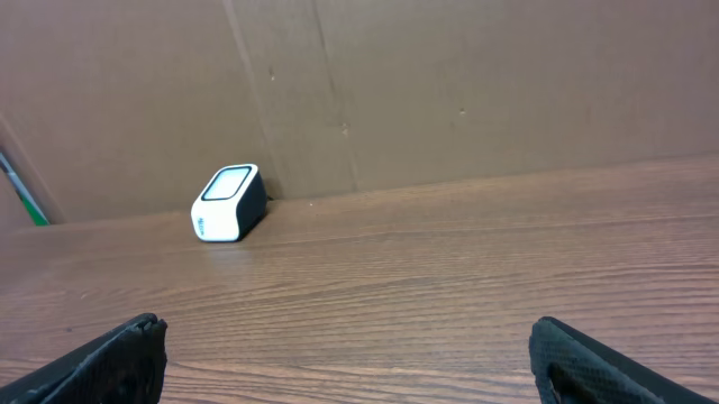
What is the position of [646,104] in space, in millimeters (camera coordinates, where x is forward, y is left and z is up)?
(506, -407, 134)

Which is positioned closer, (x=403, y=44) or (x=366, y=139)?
(x=403, y=44)

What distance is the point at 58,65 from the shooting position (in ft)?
2.282

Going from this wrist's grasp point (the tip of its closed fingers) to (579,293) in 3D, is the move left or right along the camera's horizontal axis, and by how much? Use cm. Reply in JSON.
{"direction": "right", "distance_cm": 20.9}

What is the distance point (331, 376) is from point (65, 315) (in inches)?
16.23

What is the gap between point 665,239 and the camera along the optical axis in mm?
379

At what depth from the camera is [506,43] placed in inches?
20.06

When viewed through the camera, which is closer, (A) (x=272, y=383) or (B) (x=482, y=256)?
(A) (x=272, y=383)

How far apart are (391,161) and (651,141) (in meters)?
0.384

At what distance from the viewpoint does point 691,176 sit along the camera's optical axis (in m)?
0.478

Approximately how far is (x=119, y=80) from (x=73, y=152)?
0.791 feet

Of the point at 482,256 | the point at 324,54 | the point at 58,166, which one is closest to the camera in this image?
the point at 482,256

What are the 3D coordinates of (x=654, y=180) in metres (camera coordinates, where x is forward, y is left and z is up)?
(0.488, -0.403, 0.028)

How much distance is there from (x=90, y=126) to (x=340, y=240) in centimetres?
61.1

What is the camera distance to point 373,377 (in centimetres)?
30.3

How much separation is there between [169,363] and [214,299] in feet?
0.317

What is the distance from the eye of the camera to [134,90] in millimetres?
680

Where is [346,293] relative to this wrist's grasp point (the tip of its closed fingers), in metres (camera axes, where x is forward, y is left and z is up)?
(0.315, 0.011, -0.070)

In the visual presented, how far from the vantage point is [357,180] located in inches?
25.93

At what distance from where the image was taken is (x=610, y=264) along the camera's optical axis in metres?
0.364

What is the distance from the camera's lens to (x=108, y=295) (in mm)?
514

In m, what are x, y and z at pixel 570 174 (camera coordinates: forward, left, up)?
(0.554, -0.327, 0.040)

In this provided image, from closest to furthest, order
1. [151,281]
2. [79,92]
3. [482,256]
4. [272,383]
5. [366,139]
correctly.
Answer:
[272,383] → [482,256] → [151,281] → [366,139] → [79,92]

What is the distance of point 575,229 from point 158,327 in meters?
0.456

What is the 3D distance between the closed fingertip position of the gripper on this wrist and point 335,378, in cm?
24.6

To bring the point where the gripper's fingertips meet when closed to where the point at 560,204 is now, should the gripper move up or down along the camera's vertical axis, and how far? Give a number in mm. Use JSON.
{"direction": "up", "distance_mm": 29}
